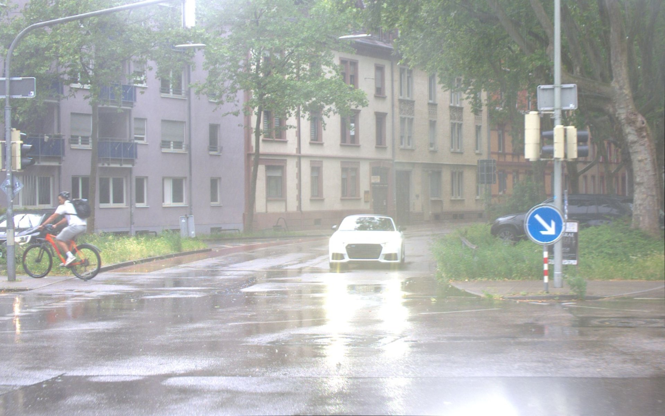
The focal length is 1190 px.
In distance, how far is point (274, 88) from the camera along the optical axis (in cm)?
5641

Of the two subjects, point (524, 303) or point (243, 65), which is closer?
point (524, 303)

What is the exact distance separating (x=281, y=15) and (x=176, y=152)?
913 cm

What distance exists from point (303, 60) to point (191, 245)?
24.0m

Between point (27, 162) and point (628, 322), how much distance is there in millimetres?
12672

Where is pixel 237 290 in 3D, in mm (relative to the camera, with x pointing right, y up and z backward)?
(-4994, -4630, -63684)

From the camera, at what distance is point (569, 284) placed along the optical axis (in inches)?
845

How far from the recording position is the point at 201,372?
10.4 meters

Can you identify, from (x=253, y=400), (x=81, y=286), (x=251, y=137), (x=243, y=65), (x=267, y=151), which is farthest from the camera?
(x=251, y=137)

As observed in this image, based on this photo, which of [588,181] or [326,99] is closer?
[588,181]

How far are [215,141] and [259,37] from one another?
7367 mm

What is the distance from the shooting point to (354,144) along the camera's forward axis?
2896 inches

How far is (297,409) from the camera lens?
8441 mm

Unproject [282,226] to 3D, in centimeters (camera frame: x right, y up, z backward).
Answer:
(-247, -117, -6096)

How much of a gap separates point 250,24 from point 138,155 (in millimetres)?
8607

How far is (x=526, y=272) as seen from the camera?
24.0 metres

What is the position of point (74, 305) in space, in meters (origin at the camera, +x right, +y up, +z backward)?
(-4.75, -1.88, -22.04)

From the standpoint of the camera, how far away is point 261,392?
9090mm

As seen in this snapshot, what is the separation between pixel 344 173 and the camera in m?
72.5

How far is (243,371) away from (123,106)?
46.9 metres

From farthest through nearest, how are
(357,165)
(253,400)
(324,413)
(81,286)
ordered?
1. (357,165)
2. (81,286)
3. (253,400)
4. (324,413)

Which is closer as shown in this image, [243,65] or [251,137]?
[243,65]

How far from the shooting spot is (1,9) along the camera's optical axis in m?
44.3
